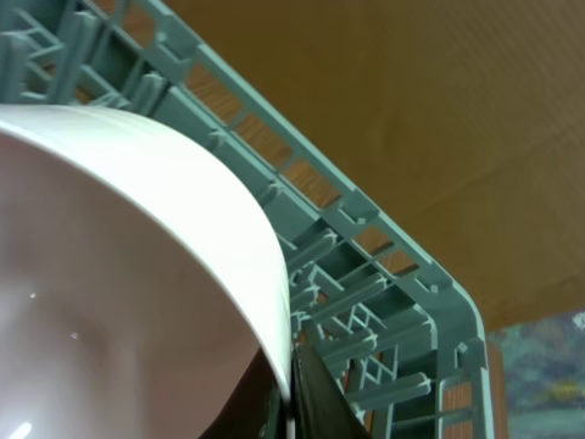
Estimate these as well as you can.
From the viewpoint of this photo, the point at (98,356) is 15.1 cm away.
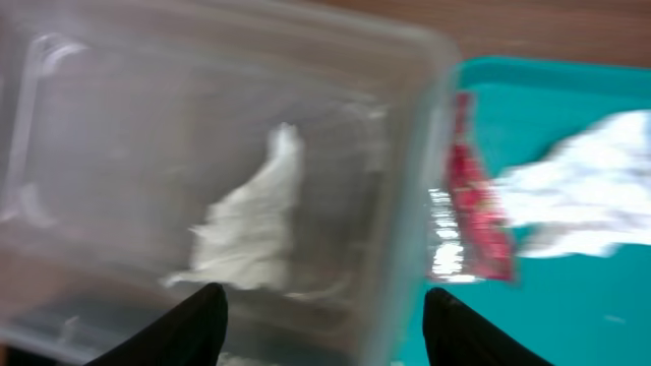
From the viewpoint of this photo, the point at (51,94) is 26.2 cm away.
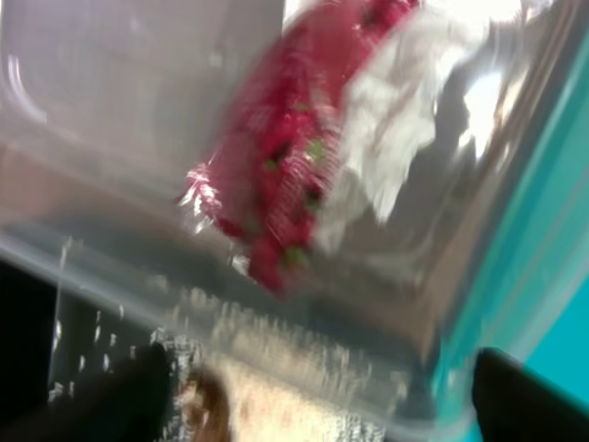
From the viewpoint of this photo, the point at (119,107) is 24.4 cm away.
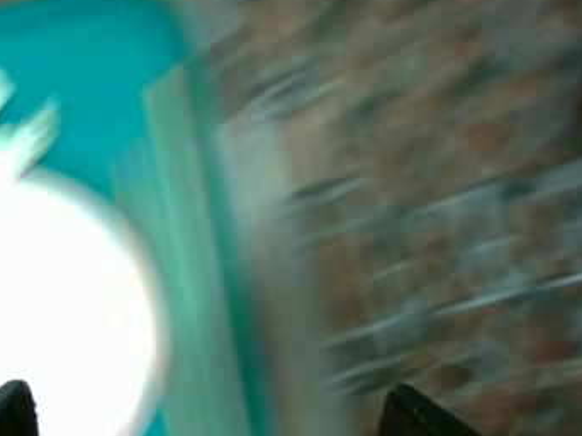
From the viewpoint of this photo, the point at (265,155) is 29.4 cm away.
